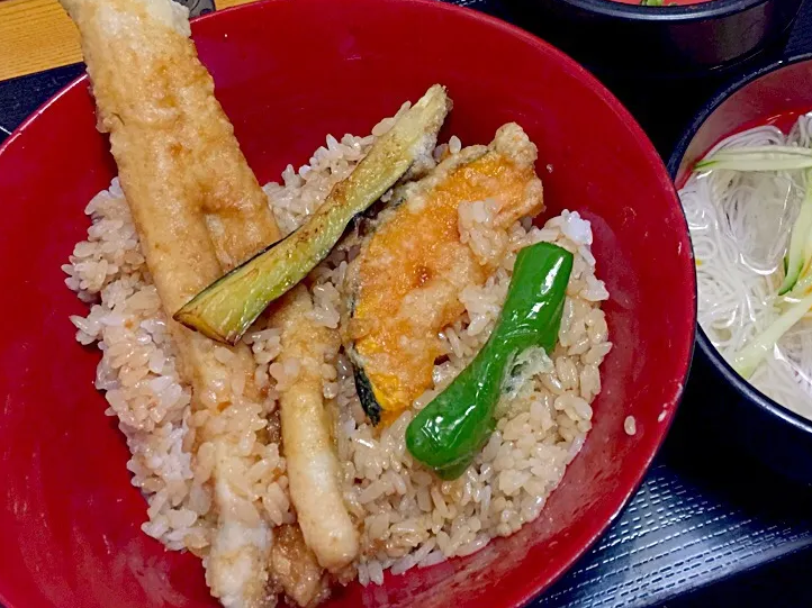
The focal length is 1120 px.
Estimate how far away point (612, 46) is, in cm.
32.3
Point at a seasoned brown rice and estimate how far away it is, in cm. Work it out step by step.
Position in the image: (364, 452)
Endpoints: (77, 335), (589, 420)
Size in the image = √((589 − 77)² + (420 − 335)²) = 519 px
Physical size ≈ 12.3 cm
Distance from the camera = focal length × physical size / size in the image = 1120 × 12.3 / 519 = 26.5 cm
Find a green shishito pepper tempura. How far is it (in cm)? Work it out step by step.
Position in the image: (492, 363)
Endpoints: (429, 466), (564, 251)
Size in the image = √((564 − 429)² + (466 − 251)²) = 254 px
Physical size ≈ 5.9 cm
Distance from the camera = focal length × physical size / size in the image = 1120 × 5.9 / 254 = 26.0 cm
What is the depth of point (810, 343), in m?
0.302
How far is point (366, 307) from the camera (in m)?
0.269
